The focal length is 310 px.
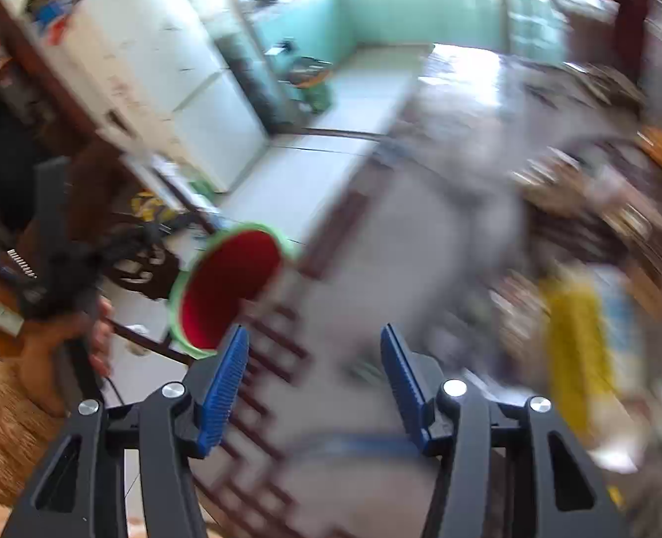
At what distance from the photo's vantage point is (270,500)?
0.223m

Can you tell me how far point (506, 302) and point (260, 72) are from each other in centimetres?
178.2

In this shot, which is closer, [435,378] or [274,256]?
[435,378]

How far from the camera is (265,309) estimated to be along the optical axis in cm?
33.1

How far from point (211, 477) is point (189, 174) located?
1715 mm

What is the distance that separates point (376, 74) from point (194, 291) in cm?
210.3

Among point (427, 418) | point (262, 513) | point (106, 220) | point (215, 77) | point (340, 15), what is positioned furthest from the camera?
point (340, 15)

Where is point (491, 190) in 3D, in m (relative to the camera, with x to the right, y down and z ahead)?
(0.188, -0.088, 0.313)

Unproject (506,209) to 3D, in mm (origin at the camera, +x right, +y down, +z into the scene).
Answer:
(197, -63, 295)

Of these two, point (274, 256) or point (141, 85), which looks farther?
point (141, 85)

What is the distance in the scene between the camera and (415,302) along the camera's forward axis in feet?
0.927

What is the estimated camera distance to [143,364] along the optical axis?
1.288 m

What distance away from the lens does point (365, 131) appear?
1.595m

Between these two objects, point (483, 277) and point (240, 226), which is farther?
point (240, 226)

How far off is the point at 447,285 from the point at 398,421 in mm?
134

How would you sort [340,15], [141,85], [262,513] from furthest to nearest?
1. [340,15]
2. [141,85]
3. [262,513]

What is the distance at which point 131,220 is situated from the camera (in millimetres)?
565

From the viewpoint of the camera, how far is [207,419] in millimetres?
70

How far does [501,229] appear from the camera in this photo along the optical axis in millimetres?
287

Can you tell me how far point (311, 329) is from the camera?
30.2 centimetres

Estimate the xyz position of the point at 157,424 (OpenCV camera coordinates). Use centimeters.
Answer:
(-4.3, 4.0, 6.0)

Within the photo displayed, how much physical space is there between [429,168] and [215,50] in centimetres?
175.0

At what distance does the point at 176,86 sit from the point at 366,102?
116.8 centimetres
